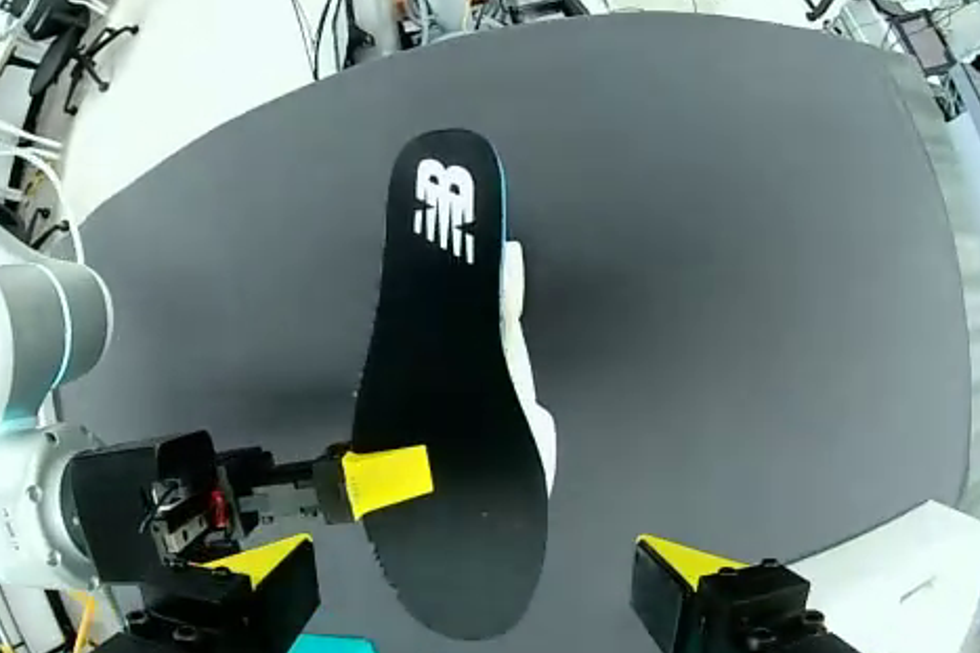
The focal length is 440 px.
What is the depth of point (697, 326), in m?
0.395
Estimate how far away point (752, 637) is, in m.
0.048
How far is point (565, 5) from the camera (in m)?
0.731
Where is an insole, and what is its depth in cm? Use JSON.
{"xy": [460, 549], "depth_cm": 19.7}
